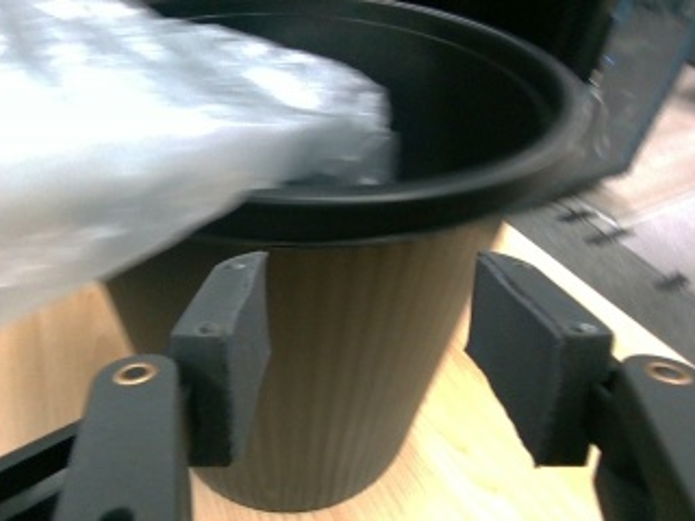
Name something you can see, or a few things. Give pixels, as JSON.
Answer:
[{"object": "bag", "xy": [68, 153]}]

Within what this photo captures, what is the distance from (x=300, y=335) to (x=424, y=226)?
6.9 centimetres

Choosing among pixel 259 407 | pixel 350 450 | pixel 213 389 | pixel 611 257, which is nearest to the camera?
pixel 213 389

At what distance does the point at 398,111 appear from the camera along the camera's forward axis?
31.3 centimetres

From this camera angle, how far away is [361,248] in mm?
152

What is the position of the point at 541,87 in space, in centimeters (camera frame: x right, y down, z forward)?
(9.1, -8.1, 22.4)

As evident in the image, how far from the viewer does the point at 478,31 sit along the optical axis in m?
0.268

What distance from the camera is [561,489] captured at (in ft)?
1.137

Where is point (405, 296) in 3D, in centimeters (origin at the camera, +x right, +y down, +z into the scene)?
(2.1, 1.3, 17.8)

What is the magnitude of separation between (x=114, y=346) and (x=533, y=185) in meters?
0.379

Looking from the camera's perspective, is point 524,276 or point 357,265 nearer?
point 524,276

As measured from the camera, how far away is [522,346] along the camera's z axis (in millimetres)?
81

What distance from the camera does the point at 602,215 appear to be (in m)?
1.860

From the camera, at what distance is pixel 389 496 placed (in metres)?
0.333

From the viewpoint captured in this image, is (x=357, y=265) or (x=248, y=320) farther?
(x=357, y=265)

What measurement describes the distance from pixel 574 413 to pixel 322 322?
0.111 m

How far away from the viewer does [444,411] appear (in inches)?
15.28

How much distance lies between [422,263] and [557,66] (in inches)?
5.07
